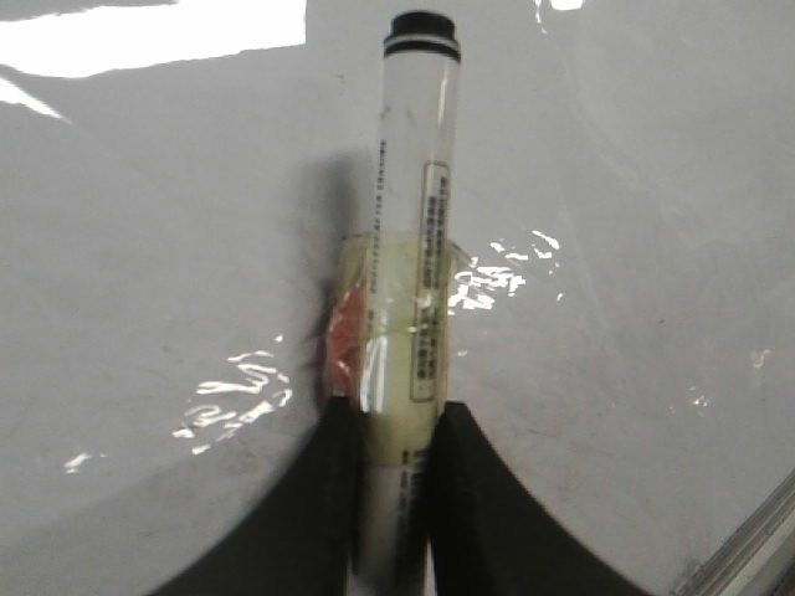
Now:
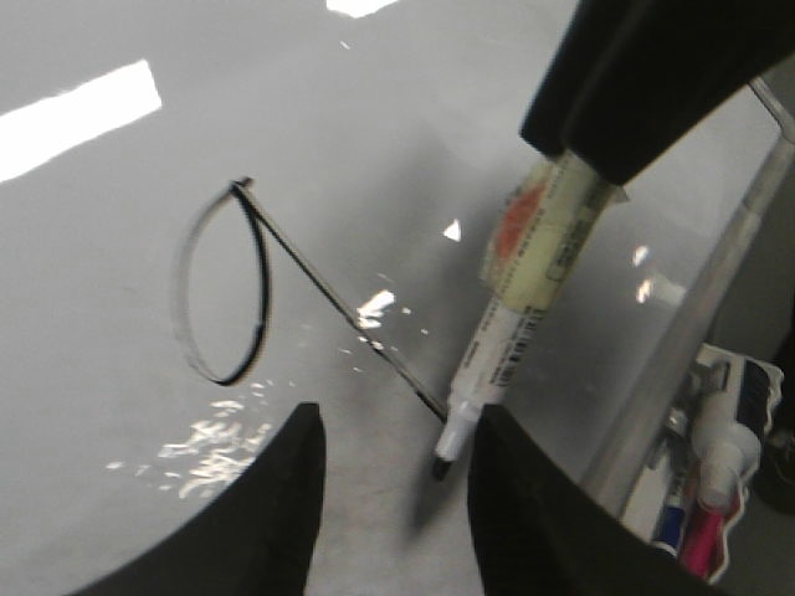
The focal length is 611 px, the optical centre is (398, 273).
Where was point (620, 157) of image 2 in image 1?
moved
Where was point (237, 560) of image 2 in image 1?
on the gripper
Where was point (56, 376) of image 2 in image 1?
[255, 118]
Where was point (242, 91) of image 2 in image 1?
out of view
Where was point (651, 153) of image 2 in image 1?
moved
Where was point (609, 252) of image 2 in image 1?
out of view
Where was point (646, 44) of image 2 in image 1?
moved
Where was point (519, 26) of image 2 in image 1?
out of view
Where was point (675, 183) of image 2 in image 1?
out of view
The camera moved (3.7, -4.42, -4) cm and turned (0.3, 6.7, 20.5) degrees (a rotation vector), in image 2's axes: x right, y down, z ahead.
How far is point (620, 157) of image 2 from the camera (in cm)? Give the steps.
Match in image 1: it moved, so can't triangulate
Depth by eye ≈ 15.2 cm
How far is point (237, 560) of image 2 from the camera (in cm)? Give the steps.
Match in image 1: it moves with the camera, so can't triangulate
Depth by eye ≈ 7.2 cm
